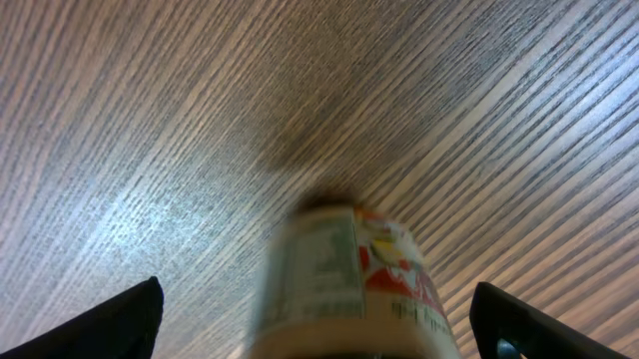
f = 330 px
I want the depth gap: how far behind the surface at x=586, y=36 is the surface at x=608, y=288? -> The distance from the camera to the surface at x=608, y=288 exceeds that to the surface at x=586, y=36 by 37 mm.
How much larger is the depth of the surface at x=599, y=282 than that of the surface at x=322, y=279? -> The extra depth of the surface at x=599, y=282 over the surface at x=322, y=279 is 47 mm.
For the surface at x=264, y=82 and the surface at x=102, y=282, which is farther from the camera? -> When the surface at x=264, y=82 and the surface at x=102, y=282 are compared by camera distance, the farther is the surface at x=102, y=282.
